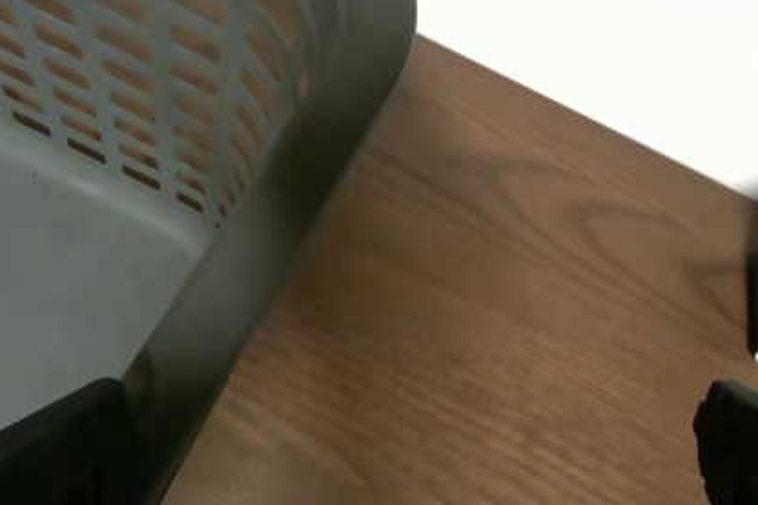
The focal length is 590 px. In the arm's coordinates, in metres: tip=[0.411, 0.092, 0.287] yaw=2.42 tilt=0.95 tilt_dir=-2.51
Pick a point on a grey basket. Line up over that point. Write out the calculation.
Grey basket: at (93, 31)
Going straight down, the gripper lands at: (262, 476)
Offset right in the image ≈ -0.101 m
Offset up in the image ≈ 0.164 m
Image right, in the arm's axes = (cos(yaw), sin(yaw)) = (cos(2.42), sin(2.42)) = (-0.751, 0.661)
Image up, in the arm's axes = (-sin(yaw), cos(yaw)) = (-0.661, -0.751)
Move = offset right × image right + offset up × image up = -0.101 × (-0.751, 0.661) + 0.164 × (-0.661, -0.751) = (-0.033, -0.190) m
Target = tip + move = (0.411, 0.092) + (-0.033, -0.190) = (0.378, -0.098) m
Length of the move = √((-0.033)² + (-0.190)²) = 0.193 m
Lined up already (within 0.02 m)? 0.193 ≥ 0.02, so no
